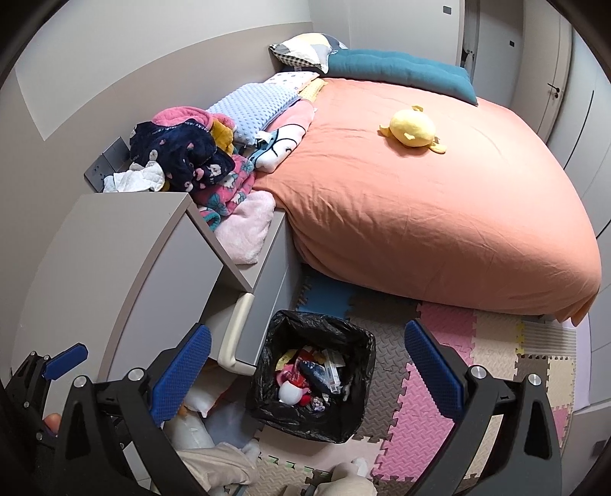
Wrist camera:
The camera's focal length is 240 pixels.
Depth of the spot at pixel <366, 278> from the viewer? Estimated at 829 millimeters.
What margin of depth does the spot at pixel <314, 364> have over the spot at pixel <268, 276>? It's 110 millimeters farther away.
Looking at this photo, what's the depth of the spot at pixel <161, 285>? Estimated at 275 millimeters.
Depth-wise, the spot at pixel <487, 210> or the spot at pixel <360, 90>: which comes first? The spot at pixel <487, 210>, I think.
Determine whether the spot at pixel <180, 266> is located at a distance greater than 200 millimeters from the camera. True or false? True.
